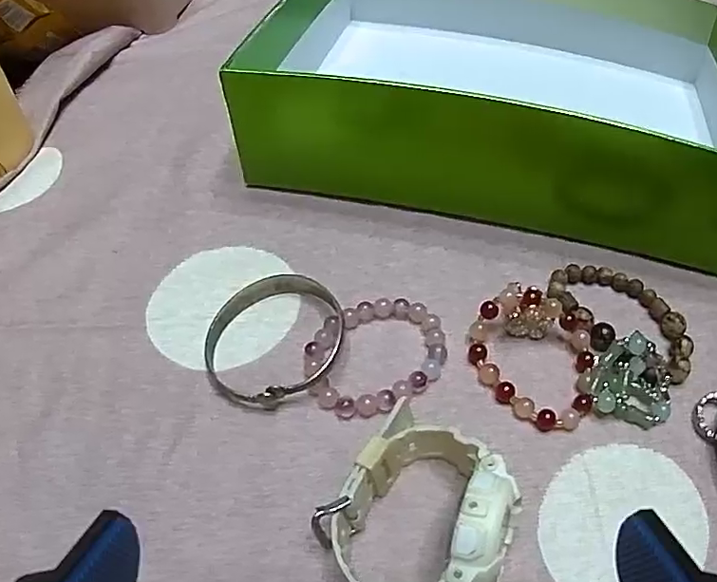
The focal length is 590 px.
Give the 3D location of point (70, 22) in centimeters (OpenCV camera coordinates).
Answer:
(-24.5, -23.5, 41.9)

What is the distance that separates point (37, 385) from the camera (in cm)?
23.7

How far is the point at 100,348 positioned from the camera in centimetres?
24.9

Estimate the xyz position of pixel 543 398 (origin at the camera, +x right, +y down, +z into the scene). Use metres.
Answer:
(0.075, 0.043, 0.225)

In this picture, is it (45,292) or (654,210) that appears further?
(45,292)

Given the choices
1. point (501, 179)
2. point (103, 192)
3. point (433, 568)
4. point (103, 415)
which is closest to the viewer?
point (433, 568)

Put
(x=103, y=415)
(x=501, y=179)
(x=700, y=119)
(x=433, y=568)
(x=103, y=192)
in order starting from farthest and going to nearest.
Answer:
(x=700, y=119) → (x=103, y=192) → (x=501, y=179) → (x=103, y=415) → (x=433, y=568)

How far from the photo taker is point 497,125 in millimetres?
238

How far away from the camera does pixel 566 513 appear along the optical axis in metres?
0.195

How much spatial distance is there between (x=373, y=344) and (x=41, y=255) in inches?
7.52

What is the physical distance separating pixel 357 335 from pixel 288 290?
0.040m

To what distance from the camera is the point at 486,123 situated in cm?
23.9

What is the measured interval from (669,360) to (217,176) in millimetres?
249

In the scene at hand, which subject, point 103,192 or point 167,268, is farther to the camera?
point 103,192

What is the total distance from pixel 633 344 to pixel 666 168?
7.9 cm

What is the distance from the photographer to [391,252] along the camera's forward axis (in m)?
0.276

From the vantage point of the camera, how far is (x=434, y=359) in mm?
235

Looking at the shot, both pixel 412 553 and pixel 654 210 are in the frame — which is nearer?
pixel 412 553

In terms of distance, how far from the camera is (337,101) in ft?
0.823

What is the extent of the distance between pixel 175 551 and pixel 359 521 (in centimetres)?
7.0

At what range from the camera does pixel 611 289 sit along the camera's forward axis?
26.0 centimetres

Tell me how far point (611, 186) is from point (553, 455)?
0.122 m

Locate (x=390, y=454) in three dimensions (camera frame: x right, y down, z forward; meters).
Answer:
(0.011, 0.057, 0.198)
